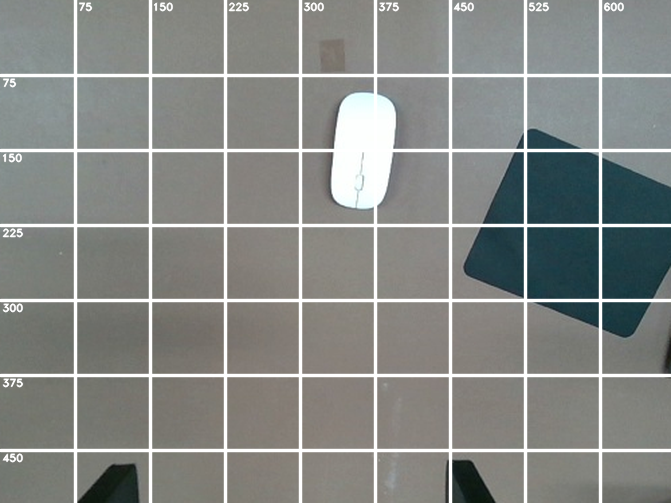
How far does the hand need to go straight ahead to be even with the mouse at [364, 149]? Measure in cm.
approx. 35.7 centimeters
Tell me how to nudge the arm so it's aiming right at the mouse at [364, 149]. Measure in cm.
right by 4.5 centimeters, up by 15.4 centimeters
